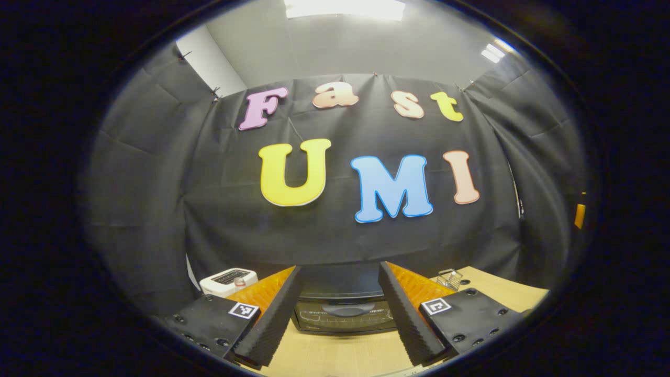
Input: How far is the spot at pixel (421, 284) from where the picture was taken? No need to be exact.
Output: It's 93 mm away.
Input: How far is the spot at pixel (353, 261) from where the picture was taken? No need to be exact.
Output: It's 628 mm away.
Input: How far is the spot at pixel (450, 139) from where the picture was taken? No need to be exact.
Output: It's 751 mm away.
